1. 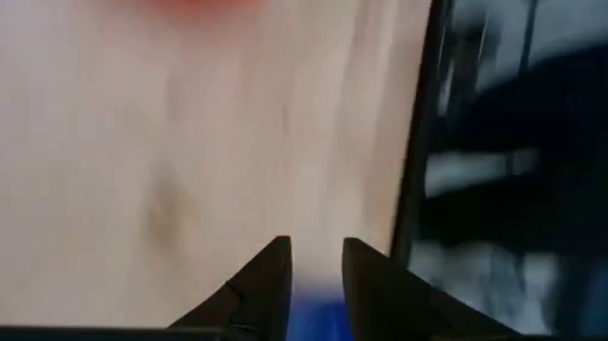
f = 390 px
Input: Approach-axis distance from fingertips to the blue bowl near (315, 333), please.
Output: 17.6 centimeters
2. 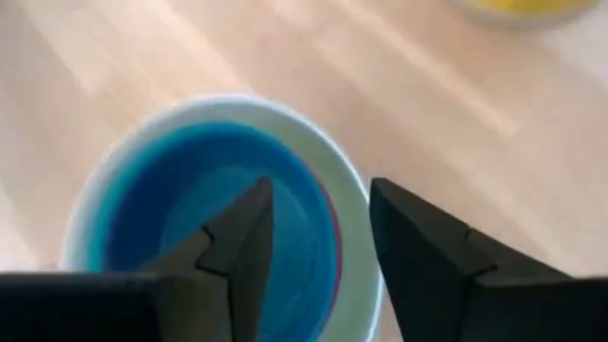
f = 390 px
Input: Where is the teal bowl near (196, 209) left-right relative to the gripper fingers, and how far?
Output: 5.9 centimeters to the left
